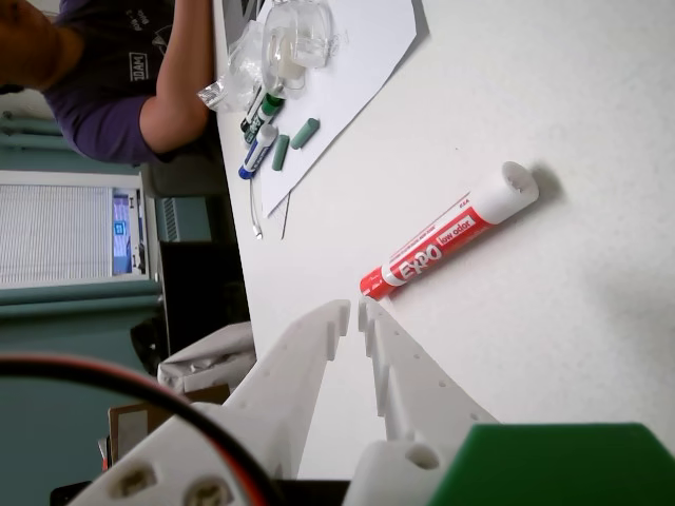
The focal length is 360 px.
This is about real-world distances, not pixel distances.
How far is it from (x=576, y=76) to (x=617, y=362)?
101 millimetres

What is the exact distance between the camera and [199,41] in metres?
0.590

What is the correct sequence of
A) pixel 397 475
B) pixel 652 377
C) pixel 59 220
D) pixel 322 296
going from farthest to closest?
pixel 59 220, pixel 322 296, pixel 652 377, pixel 397 475

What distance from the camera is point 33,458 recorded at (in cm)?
177.3

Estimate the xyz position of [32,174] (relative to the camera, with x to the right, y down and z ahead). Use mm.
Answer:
(-1929, -531, 2314)

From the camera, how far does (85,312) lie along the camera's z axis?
2.045 metres

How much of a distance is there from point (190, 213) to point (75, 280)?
781 millimetres

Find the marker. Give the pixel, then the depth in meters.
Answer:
(448, 233), 0.165 meters

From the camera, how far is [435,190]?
193 mm

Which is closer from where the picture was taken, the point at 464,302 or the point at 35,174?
the point at 464,302

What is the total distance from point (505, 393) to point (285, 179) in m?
0.285

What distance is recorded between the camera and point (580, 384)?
0.448ft

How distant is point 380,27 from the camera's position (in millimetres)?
222

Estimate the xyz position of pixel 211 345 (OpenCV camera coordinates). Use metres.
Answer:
(-0.450, 0.316, 1.326)

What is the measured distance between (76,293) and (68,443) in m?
0.775

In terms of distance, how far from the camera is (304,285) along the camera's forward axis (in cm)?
35.6

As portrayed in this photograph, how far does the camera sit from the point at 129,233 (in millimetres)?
2432

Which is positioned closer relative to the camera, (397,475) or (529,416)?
(397,475)
